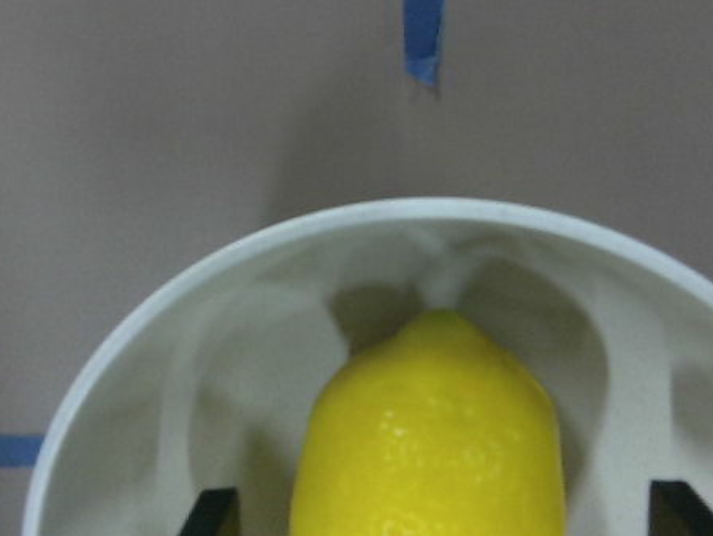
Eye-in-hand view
(1) please estimate depth for the bowl at (160, 382)
Use cm. Leave out the unit.
Solution: 15.7
(2) Distance of the surface at (499, 319) from camera < 30 centimetres? True or false?
Solution: true
(3) Estimate how far the surface at (469, 65) lies from the bowl at (160, 382) in the physical scene. Use cm. Leave out the unit.
Solution: 10.3
(4) Which one is more distant from the lens: the surface at (541, 210) or the surface at (425, 340)?
Solution: surface at (541, 210)
(5) What distance is the surface at (235, 102) from the camera at in cm? Leave out the unit.
Solution: 18.7
